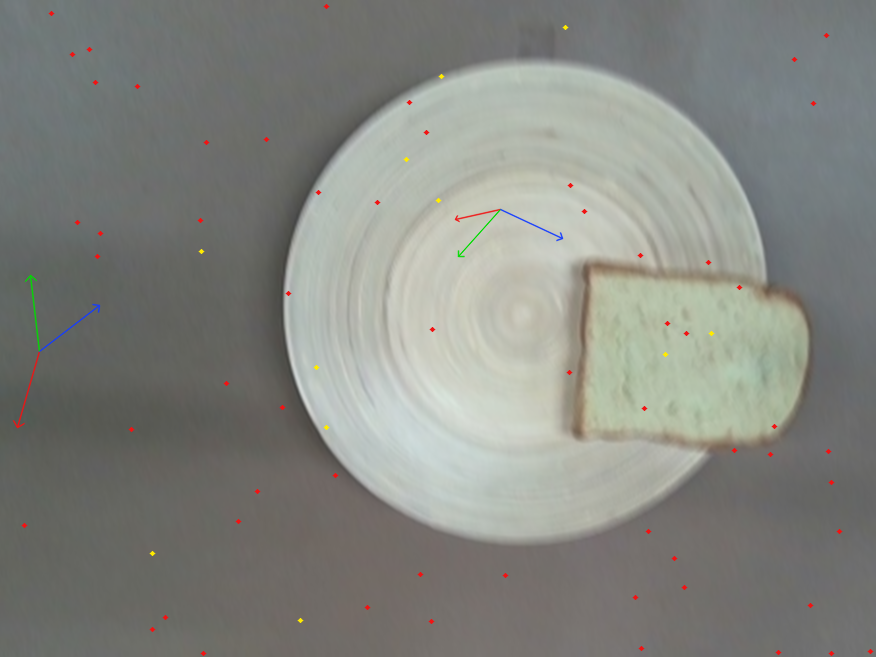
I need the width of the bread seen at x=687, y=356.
14.2cm
